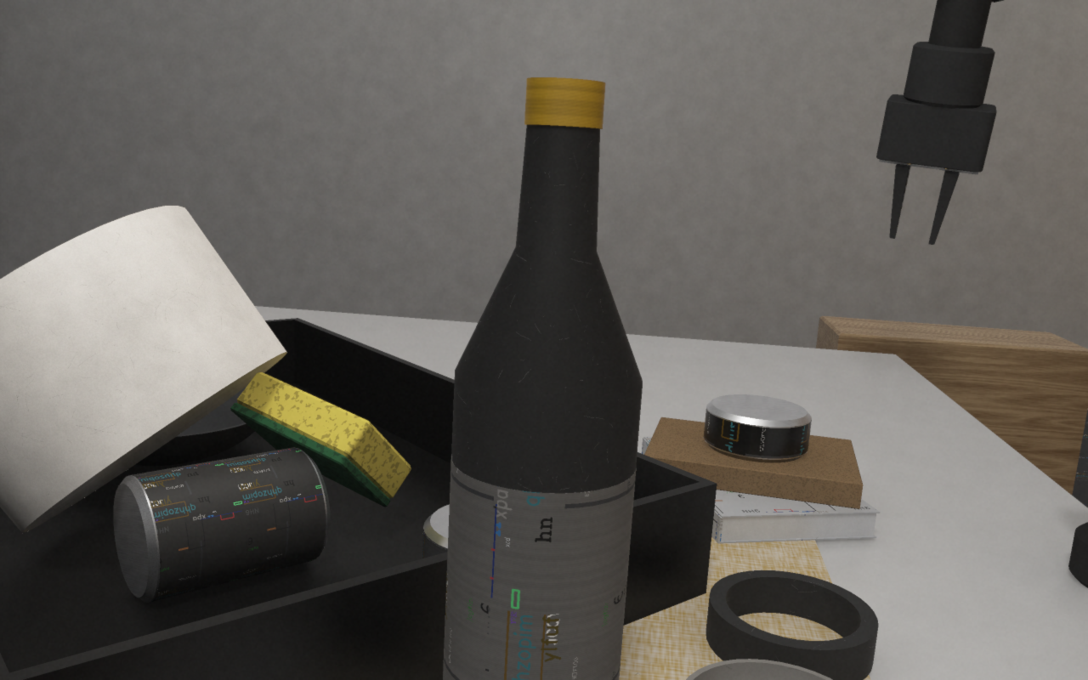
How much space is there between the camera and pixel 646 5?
12.305 feet

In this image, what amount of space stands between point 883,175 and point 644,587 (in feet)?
11.991

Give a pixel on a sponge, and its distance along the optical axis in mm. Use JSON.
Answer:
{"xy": [324, 437], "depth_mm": 581}

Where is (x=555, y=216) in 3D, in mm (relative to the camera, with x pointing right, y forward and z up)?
(4, 349, 46)

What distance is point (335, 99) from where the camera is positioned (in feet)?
12.670

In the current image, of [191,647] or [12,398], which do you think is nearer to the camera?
[191,647]

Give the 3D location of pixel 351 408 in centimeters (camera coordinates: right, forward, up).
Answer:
(-19.4, 94.0, -6.9)

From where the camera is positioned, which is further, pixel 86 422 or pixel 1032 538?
pixel 1032 538

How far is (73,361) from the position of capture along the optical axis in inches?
20.20

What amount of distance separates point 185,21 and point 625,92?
182.3 cm

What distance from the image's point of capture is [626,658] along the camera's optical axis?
1.704 ft

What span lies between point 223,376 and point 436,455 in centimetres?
30.0

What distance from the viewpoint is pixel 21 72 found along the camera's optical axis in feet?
12.722

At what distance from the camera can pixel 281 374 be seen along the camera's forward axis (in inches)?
40.45

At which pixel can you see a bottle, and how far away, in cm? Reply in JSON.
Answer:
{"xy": [545, 429], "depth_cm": 34.2}

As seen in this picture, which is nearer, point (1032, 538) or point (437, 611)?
point (437, 611)

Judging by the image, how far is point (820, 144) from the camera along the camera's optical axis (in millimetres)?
3840

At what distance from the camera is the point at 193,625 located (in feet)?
1.261

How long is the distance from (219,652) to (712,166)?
3.680 metres
